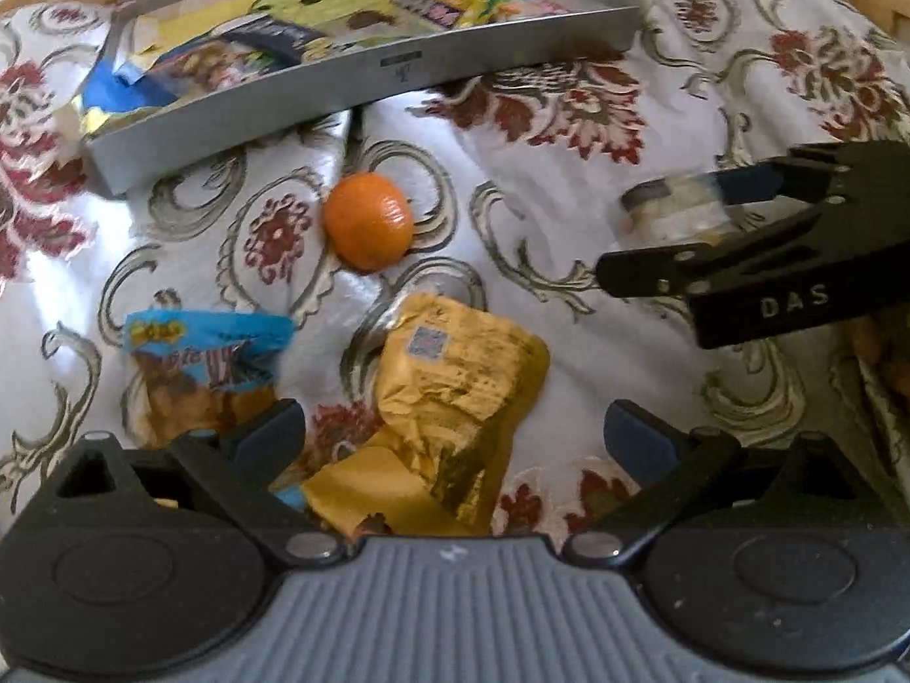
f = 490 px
Sorting the blue snack packet at (x=209, y=356) and the orange at (x=369, y=221) by pixel x in ascending order, which comes first, the orange at (x=369, y=221) or the blue snack packet at (x=209, y=356)?
Answer: the blue snack packet
Would the blue snack packet at (x=209, y=356) survive a crop that discards the right half of the image?
Answer: yes
